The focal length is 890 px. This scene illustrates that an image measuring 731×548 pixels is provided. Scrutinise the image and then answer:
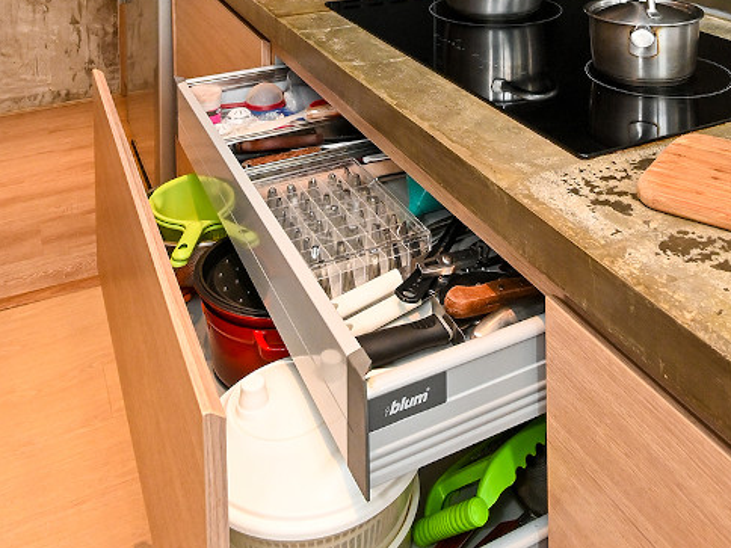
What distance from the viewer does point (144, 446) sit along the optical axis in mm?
1192

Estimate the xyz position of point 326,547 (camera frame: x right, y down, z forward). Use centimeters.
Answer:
(-4, 30, 98)

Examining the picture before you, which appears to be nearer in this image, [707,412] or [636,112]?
[707,412]

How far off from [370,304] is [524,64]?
42 centimetres

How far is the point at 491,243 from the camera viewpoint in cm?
91

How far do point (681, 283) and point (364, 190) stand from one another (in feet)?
2.20

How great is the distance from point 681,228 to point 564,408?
0.20 m

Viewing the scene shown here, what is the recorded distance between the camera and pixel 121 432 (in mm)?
1962

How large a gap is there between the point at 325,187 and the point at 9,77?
2.85m

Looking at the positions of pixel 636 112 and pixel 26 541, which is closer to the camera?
pixel 636 112

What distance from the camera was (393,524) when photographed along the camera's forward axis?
1047mm

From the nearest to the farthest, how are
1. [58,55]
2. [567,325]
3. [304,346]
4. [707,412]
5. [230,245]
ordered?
[707,412] < [567,325] < [304,346] < [230,245] < [58,55]

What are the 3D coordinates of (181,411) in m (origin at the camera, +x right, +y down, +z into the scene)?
(-0.17, 0.13, 0.84)

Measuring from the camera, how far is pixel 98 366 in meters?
2.19

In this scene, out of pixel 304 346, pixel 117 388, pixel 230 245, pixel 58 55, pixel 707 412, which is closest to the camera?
pixel 707 412

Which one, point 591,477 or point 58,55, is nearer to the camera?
point 591,477

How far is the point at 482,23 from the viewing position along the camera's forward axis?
142 cm

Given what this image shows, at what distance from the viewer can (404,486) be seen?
1003 mm

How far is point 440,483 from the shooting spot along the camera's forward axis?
1.14m

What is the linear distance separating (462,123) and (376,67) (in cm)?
26

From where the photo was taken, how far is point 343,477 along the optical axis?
98 cm

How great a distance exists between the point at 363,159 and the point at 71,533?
928mm

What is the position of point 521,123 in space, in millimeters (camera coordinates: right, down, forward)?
(174, -168, 979)
